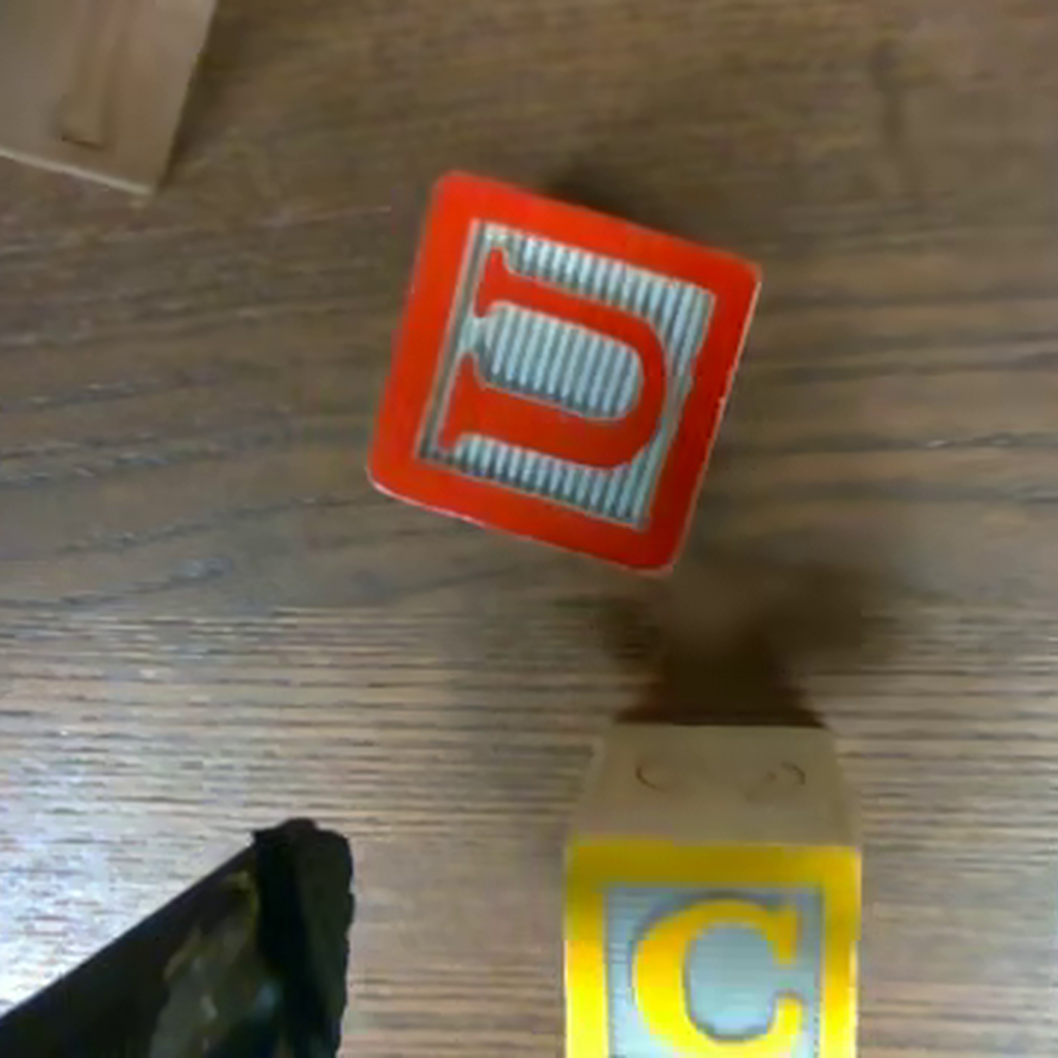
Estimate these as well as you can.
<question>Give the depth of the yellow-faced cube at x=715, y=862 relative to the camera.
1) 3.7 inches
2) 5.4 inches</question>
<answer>1</answer>
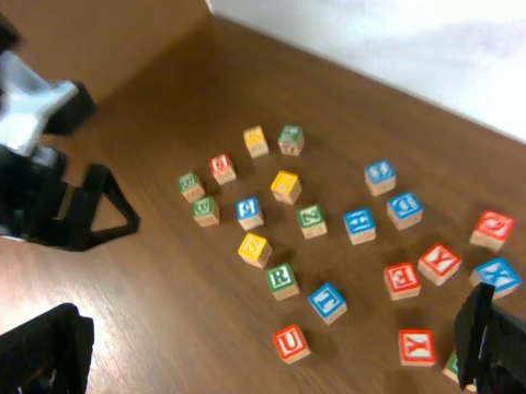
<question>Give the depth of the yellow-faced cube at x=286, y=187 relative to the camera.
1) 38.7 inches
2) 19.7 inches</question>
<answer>2</answer>
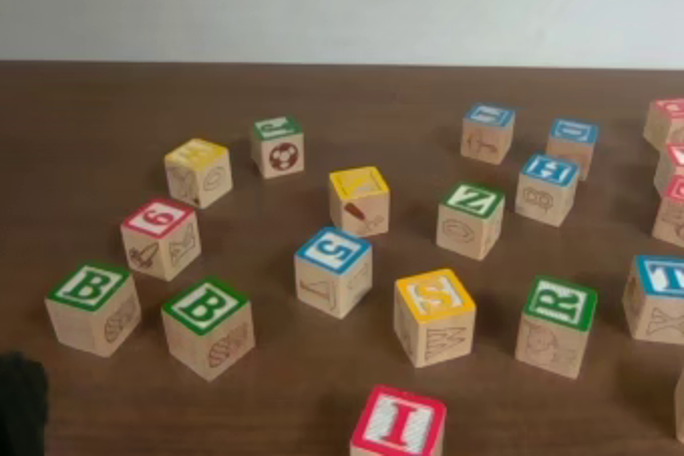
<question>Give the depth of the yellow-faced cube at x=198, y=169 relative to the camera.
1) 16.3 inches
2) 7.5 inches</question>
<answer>1</answer>
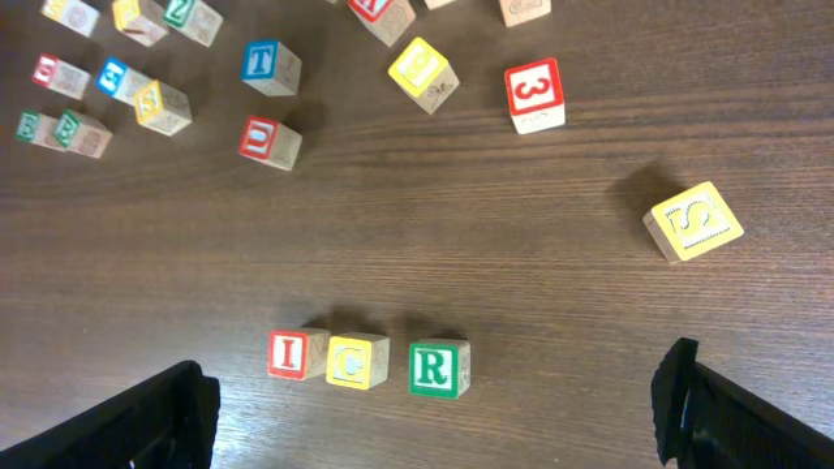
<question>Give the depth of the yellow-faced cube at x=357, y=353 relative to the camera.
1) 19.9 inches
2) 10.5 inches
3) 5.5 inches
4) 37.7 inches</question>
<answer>2</answer>
